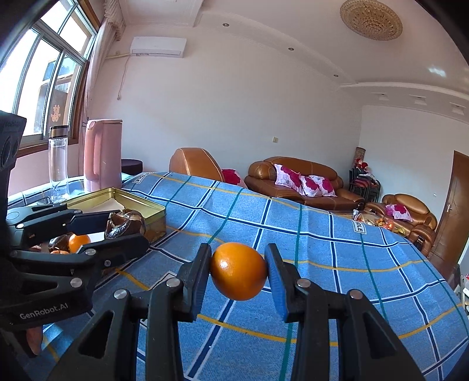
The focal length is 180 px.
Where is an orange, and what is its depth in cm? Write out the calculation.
Location: (238, 269)
Opposite edges: (210, 262), (265, 281)
Apparent span = √((265 - 210)² + (281 - 262)²) = 58 px
Actual span ≈ 3.4 cm
Distance from the camera = focal length × actual span / apparent span = 180 × 3.4 / 58 = 10.6 cm
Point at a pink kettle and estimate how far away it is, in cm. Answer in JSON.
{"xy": [103, 135], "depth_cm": 37.2}
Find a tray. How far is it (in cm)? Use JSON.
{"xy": [108, 199], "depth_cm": 35.9}
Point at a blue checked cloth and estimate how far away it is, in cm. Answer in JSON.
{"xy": [235, 340], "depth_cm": 14.4}
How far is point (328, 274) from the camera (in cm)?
26.2
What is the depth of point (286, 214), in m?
0.389
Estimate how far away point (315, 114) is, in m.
2.940
